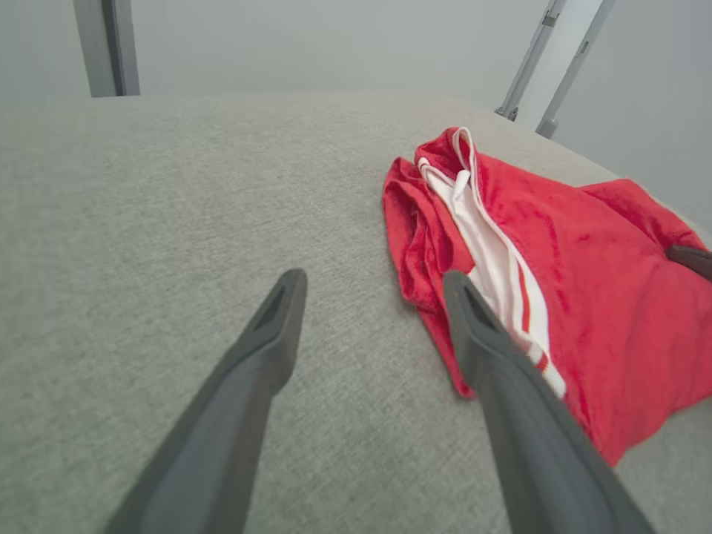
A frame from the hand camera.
How far back from the lens is the point at (89,506) in centimetres? Number only.

9.5

Tell me if the point at (161,412) is nearer to the camera than 23 cm. Write 1 for yes and 0 for no.

1

Where along the depth axis is the point at (376,403), counting from the camera in centimetres? Number only.

12.9

Give me the range from the camera to the point at (449,443). Measure in centimetres. Number only.

12.3

What is the distance between the point at (194,120) and the point at (161,412), measured point to point in centimetres? Number only.

21.3

Give me the range from the camera to the point at (194,120). Measure in centimetres. Number only.

25.9

